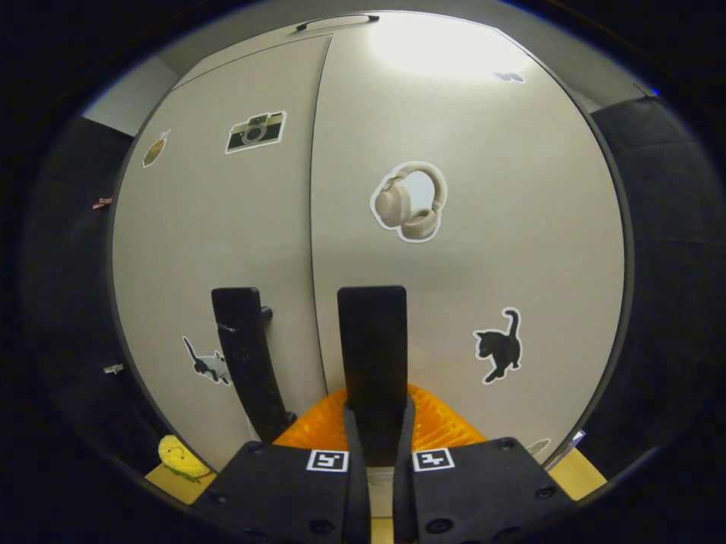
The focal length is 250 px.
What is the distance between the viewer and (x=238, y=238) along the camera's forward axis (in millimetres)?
160

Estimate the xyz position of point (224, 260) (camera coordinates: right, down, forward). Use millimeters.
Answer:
(-104, -11, 162)

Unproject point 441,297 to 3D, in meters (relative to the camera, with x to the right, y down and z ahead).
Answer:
(0.049, 0.018, 0.146)

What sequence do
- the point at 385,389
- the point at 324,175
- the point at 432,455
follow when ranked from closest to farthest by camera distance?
the point at 432,455 → the point at 385,389 → the point at 324,175

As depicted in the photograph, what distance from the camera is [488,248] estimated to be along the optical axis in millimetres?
141

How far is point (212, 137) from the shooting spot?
0.16 metres

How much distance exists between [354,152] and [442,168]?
0.06m

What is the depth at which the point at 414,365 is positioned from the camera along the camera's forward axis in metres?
0.15

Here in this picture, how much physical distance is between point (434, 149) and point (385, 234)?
0.254 ft

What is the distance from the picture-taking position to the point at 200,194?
16.2cm

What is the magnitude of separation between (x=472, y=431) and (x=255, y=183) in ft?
0.70

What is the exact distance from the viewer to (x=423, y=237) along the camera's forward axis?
0.14m

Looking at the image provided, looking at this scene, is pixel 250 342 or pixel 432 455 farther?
pixel 250 342

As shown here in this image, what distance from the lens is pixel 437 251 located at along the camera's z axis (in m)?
0.14

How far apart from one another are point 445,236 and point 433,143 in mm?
76

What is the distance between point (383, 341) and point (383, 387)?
0.096ft

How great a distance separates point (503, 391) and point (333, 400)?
130 mm

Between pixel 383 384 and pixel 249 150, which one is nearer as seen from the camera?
pixel 383 384

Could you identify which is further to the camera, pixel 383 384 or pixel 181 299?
pixel 181 299

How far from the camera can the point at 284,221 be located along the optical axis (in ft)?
0.51

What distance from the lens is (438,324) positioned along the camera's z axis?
147 millimetres

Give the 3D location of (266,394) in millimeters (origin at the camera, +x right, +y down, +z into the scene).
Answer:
(-56, 78, 113)

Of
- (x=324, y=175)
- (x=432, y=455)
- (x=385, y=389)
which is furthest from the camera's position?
(x=324, y=175)
